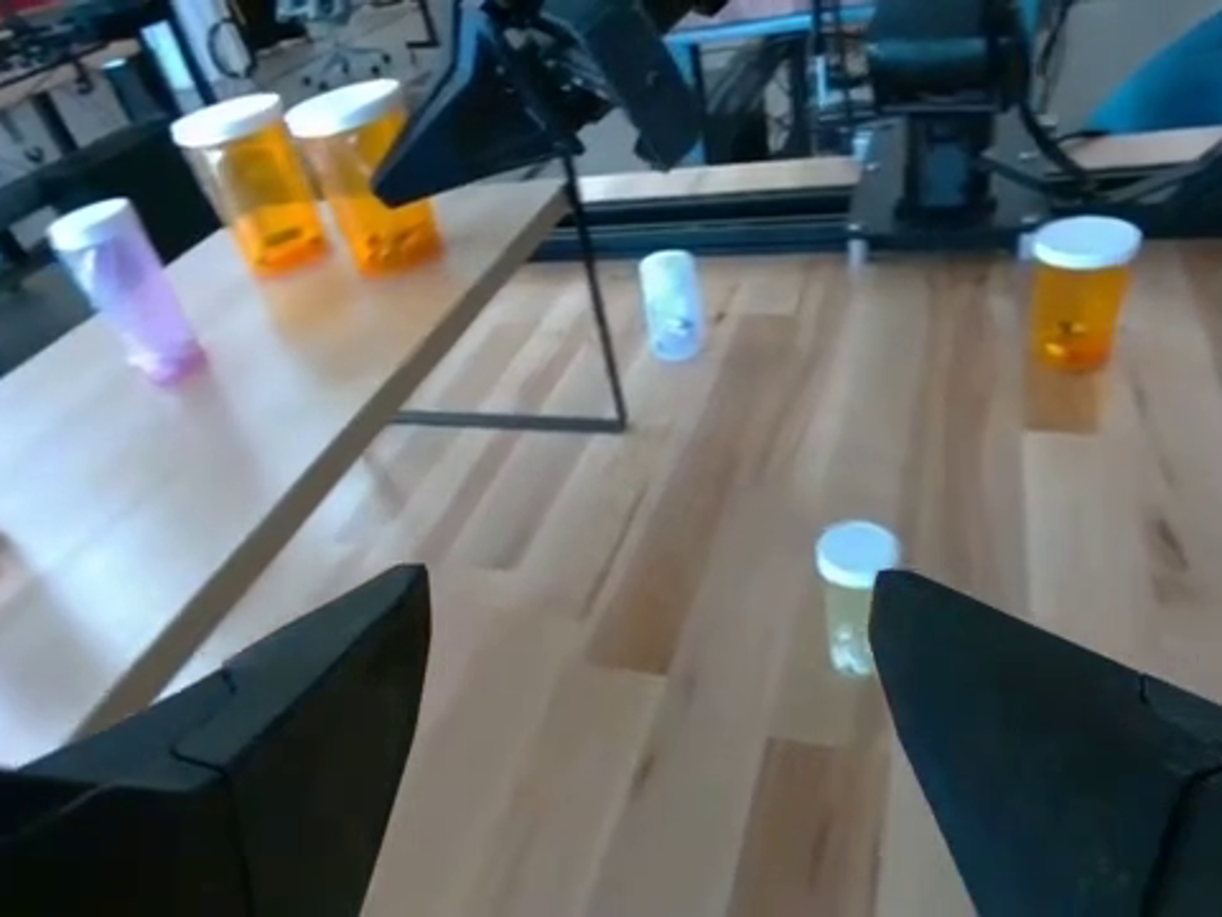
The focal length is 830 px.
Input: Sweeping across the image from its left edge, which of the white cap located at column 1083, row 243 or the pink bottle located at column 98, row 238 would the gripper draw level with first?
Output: the pink bottle
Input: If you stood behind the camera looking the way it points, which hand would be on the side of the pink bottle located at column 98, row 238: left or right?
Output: left
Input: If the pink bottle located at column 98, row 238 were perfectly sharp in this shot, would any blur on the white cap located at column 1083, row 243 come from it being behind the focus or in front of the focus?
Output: behind the focus
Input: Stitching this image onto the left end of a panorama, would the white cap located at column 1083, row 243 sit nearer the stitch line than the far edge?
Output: yes
